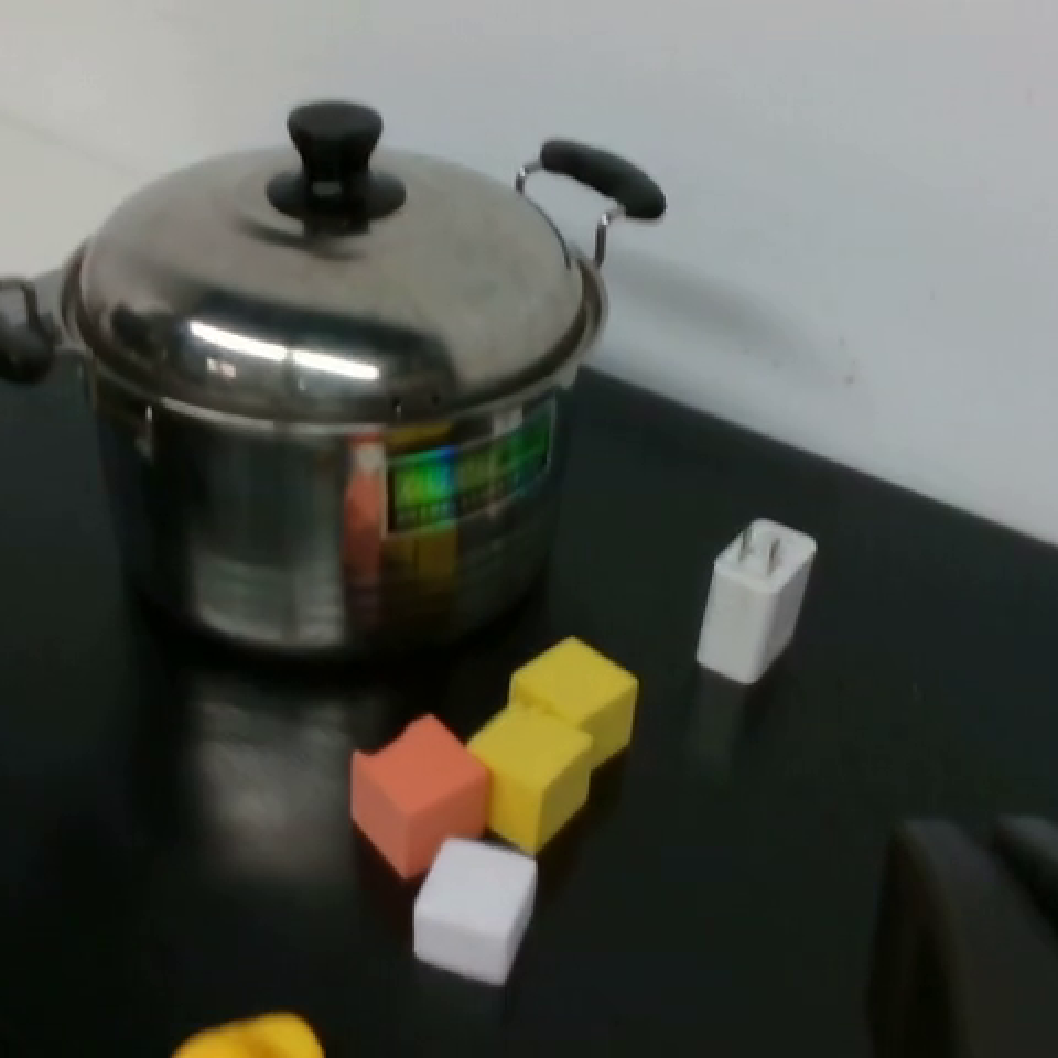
Turning the image 90 degrees counterclockwise, in which half would the pot at 329,340 land, bottom or top? Bottom.
If the gripper is at the image centre, which way, right or left, must it move in the image to reach the lid? Left.
